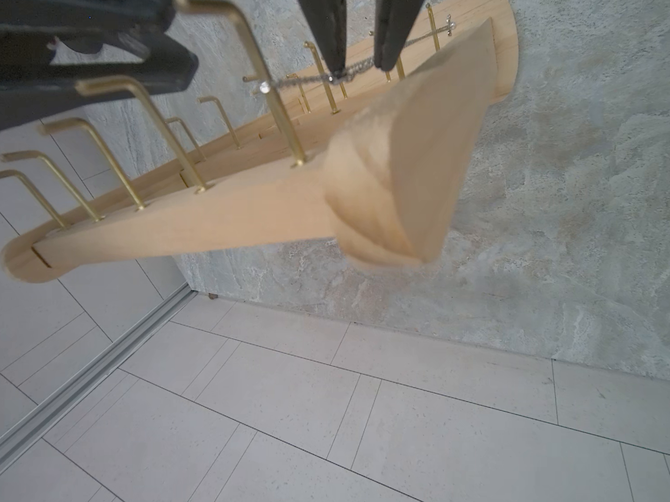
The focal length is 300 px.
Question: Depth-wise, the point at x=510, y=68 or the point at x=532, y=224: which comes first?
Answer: point at x=510, y=68

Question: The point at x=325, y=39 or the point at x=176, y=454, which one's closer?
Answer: point at x=325, y=39

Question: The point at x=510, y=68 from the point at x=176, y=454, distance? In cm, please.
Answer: 61.1

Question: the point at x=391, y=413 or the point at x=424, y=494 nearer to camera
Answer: point at x=424, y=494

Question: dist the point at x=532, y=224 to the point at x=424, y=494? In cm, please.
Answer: 30.5

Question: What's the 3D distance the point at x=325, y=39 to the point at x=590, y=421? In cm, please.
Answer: 46.9

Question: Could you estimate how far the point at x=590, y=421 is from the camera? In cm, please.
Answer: 33.9

